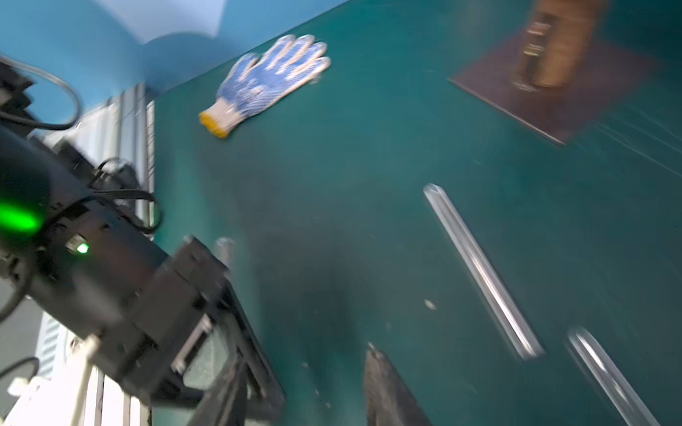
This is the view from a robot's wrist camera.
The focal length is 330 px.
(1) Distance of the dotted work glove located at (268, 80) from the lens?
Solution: Approx. 19.6 inches
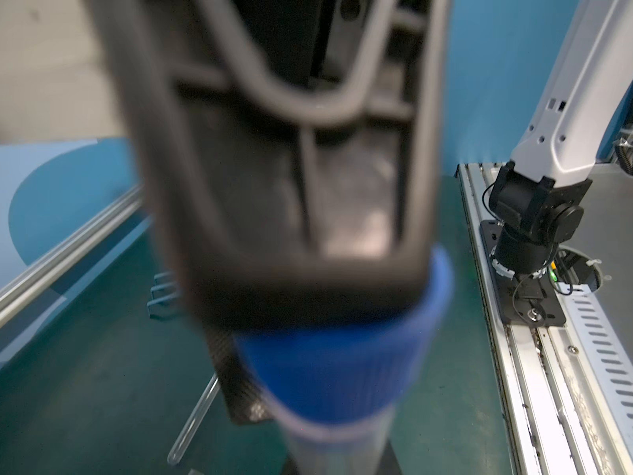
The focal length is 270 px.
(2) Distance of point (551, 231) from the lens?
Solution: Approx. 11.0 inches
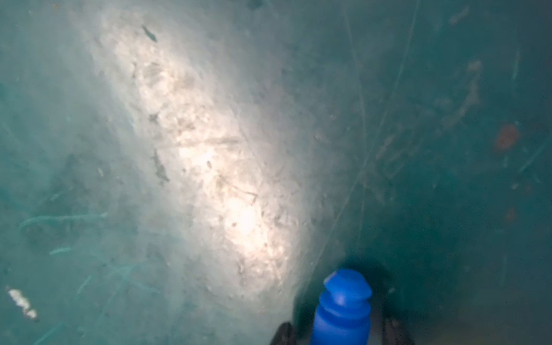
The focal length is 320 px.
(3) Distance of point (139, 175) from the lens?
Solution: Approx. 4.2 inches
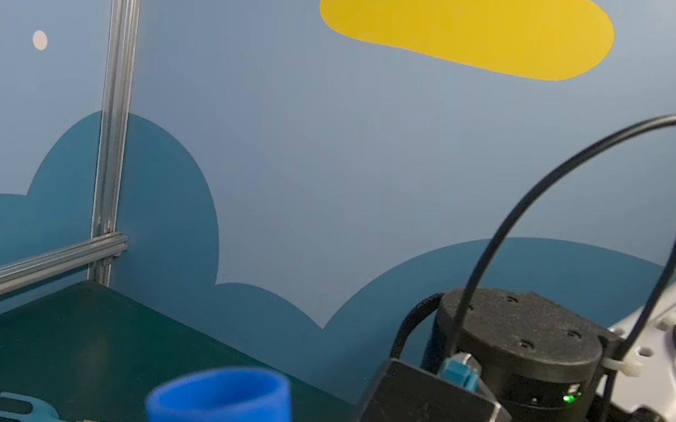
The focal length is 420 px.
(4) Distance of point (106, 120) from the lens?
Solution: Approx. 26.0 inches
